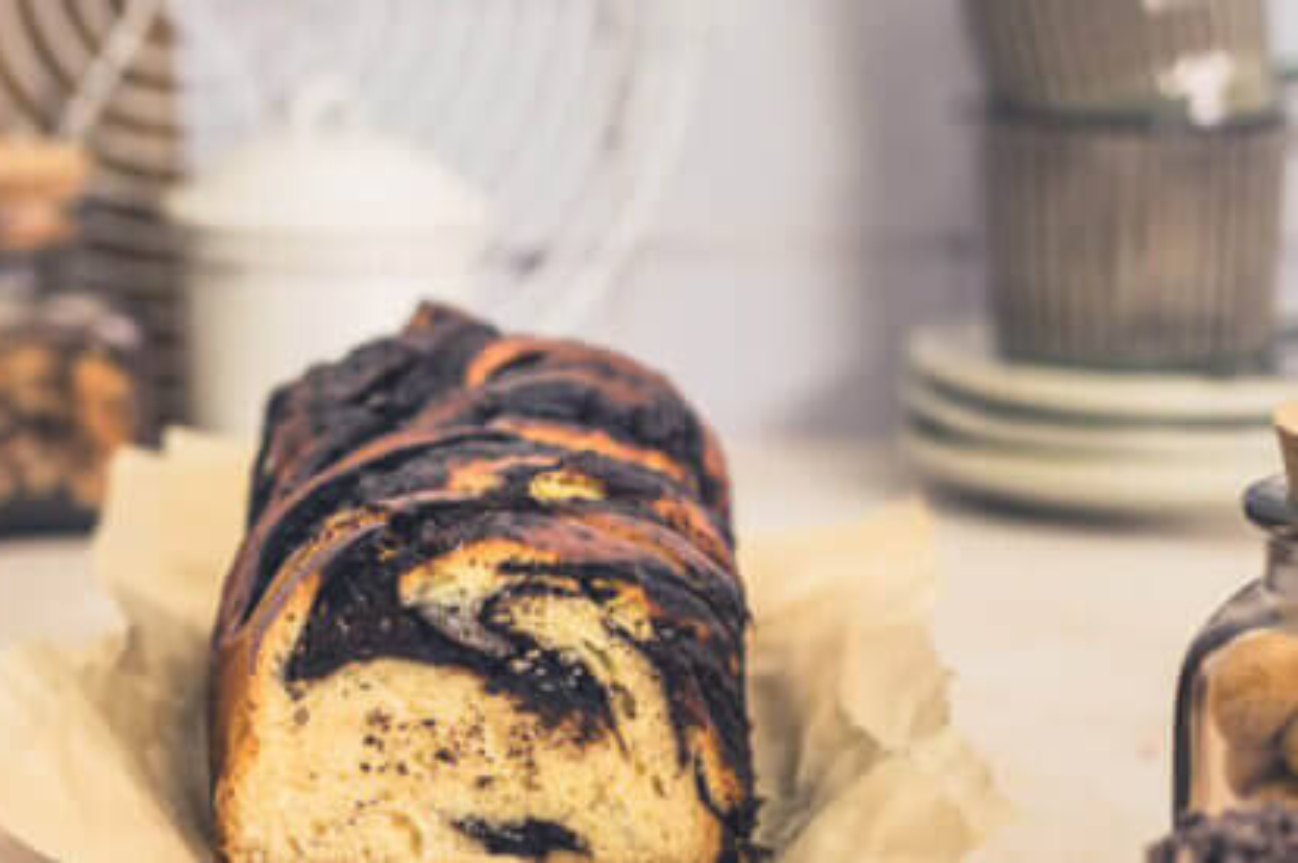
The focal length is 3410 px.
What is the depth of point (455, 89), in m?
1.134
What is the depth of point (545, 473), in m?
0.755
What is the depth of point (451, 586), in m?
0.733
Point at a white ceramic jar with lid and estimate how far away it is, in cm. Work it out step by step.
Location: (314, 251)
Edges: (189, 367), (423, 151)
Span in the image = √((423 − 189)² + (367 − 151)²) = 318 px
True span ≈ 9.6 cm
Distance = focal length × true span ÷ span in the image = 3410 × 9.6 ÷ 318 = 102.9 cm
